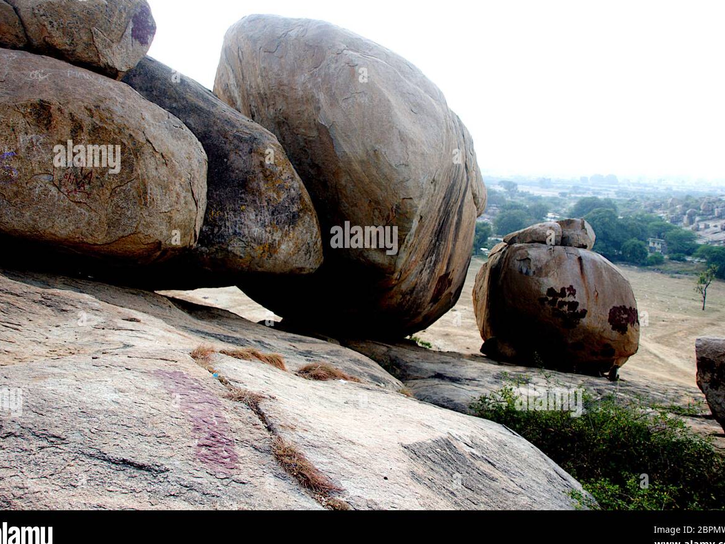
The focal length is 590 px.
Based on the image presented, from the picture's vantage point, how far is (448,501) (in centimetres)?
324

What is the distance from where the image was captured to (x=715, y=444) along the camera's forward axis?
655 cm

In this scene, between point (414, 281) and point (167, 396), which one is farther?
point (414, 281)

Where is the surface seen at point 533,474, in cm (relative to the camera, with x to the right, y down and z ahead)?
(130, 155, 450)

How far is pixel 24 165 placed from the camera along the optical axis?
5.03m

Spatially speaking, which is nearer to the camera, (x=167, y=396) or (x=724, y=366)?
(x=167, y=396)

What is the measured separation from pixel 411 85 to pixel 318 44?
1.35 metres

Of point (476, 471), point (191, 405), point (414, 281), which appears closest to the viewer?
point (191, 405)

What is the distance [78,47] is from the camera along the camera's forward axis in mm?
5634

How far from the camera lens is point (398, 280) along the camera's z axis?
28.2 ft

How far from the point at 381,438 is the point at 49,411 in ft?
6.16

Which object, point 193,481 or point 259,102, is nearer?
point 193,481

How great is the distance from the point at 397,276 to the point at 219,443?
576cm

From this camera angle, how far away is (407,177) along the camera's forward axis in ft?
24.4

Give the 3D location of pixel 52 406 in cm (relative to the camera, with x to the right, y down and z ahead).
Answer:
(-144, 63, 274)

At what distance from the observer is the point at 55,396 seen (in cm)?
286

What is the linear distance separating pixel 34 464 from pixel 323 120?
594 centimetres

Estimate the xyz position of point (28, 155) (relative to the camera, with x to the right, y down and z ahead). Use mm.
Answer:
(-2852, -997, 5027)

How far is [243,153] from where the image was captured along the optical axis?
6.91 meters

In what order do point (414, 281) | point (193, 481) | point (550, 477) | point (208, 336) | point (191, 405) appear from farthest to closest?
point (414, 281), point (208, 336), point (550, 477), point (191, 405), point (193, 481)

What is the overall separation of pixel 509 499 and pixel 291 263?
4.29 metres

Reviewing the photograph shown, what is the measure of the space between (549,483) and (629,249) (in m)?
42.1

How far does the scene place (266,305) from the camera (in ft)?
33.2
